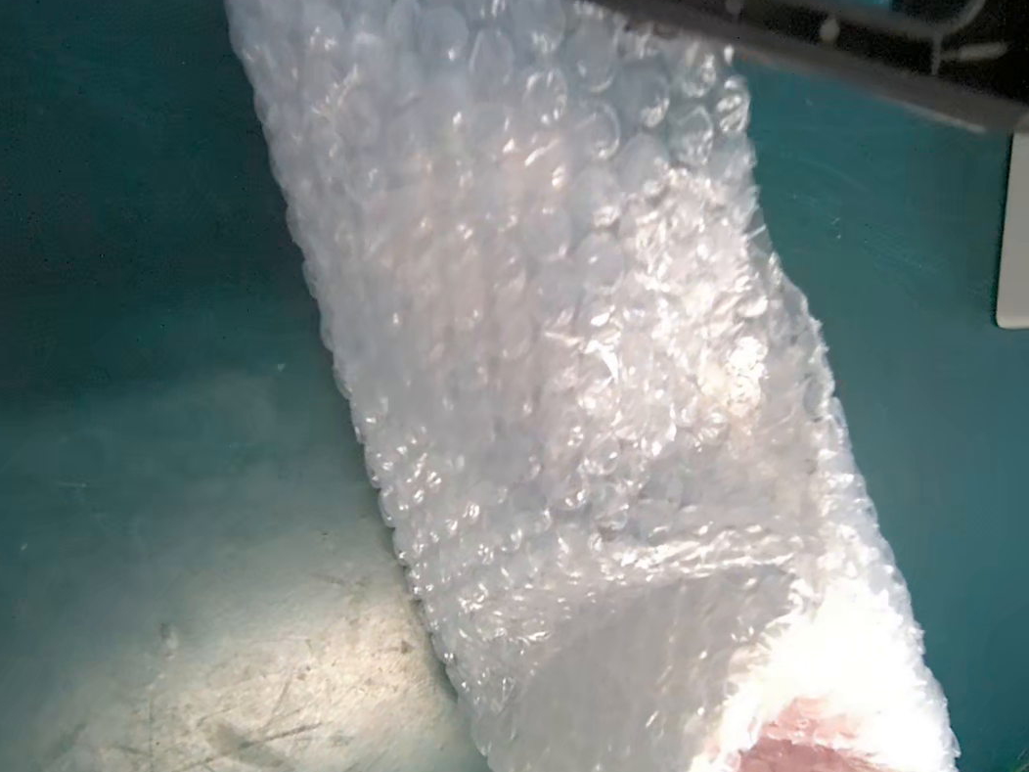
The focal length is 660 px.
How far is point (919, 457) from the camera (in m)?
0.309
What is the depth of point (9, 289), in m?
0.132
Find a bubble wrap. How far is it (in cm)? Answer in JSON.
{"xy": [574, 332], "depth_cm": 12.5}
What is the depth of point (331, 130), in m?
0.123
